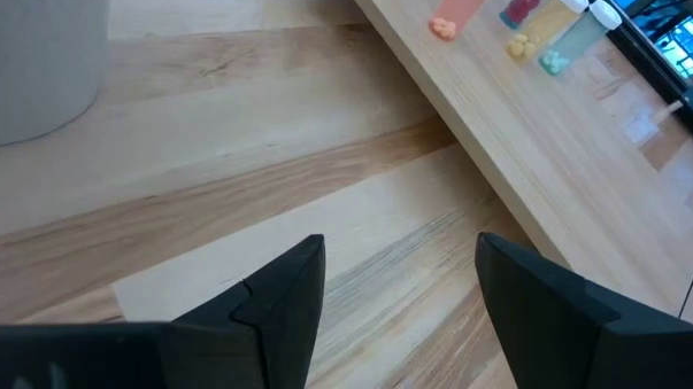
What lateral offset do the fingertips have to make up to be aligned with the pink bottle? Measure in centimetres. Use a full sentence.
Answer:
I need to move sideways to line up with the pink bottle, and the move is 5.5 cm right.
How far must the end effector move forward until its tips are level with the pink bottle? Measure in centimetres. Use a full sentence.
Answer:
The approach-axis offset between the TCP and the pink bottle is 19.6 cm.
